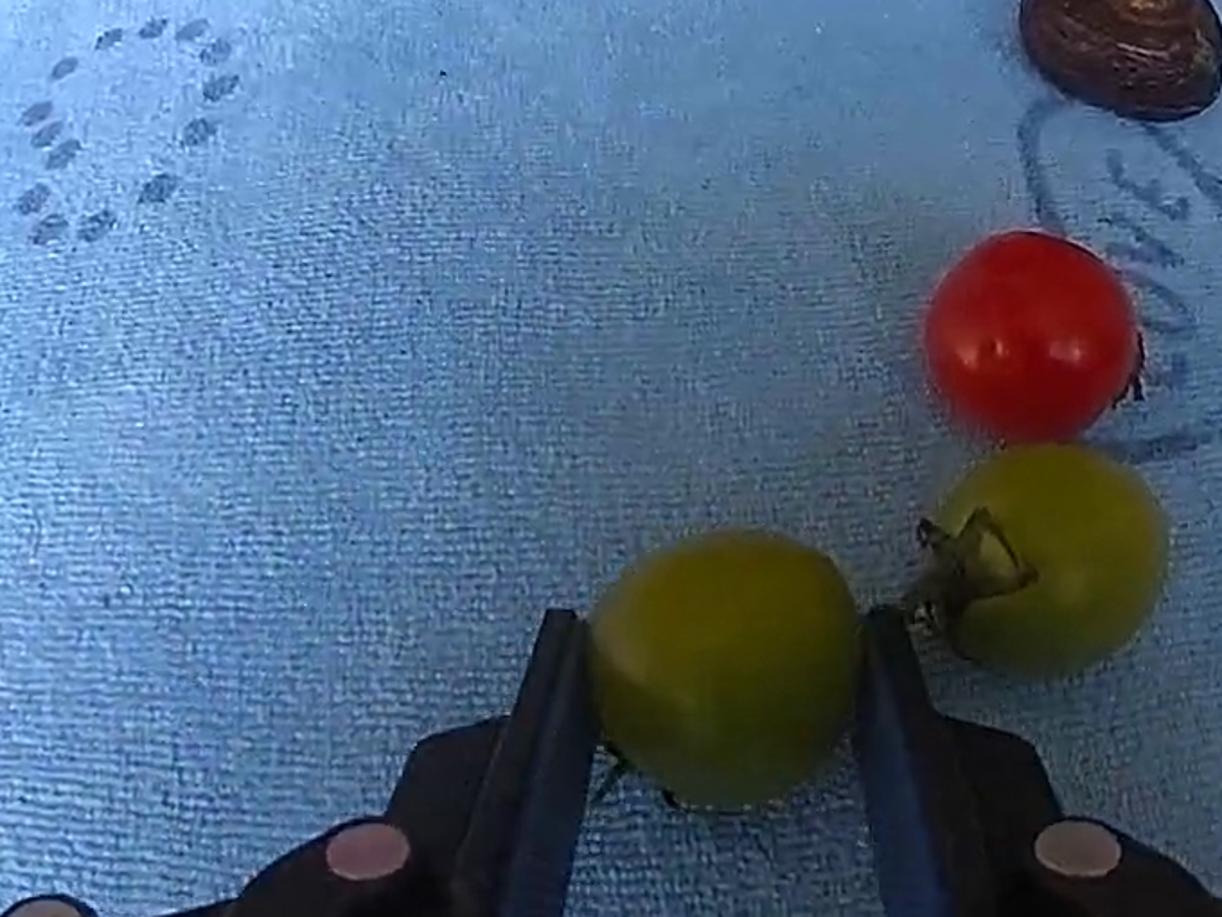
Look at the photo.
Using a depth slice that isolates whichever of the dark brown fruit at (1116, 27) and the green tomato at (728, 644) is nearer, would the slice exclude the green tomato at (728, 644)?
no

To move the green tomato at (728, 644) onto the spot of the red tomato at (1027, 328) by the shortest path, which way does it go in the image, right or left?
right

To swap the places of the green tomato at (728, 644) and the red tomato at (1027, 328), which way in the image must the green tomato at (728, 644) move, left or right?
right

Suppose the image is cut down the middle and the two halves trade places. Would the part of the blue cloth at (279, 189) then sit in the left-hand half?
no

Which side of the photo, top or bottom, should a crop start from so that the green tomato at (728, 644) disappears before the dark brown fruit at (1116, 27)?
bottom

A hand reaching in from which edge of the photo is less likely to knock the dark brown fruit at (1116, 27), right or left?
left

